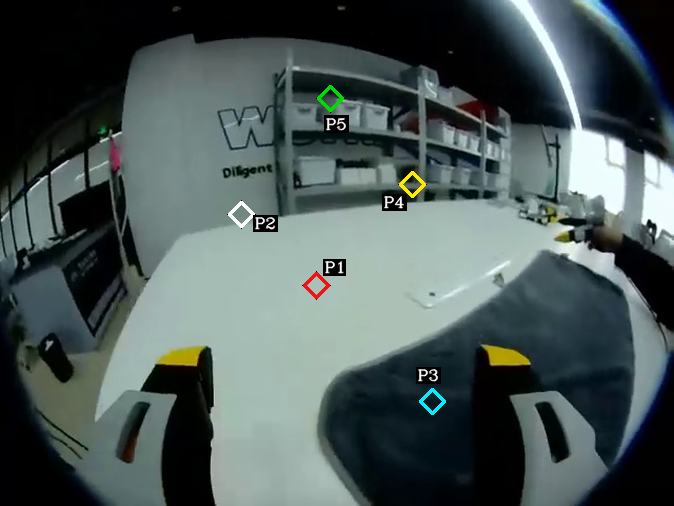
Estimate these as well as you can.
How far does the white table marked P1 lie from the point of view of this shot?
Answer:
0.4 metres
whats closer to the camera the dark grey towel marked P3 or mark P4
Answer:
the dark grey towel marked P3
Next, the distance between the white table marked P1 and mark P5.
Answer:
2.5 metres
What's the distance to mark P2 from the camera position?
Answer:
2.2 metres
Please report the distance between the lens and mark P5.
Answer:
2.1 metres
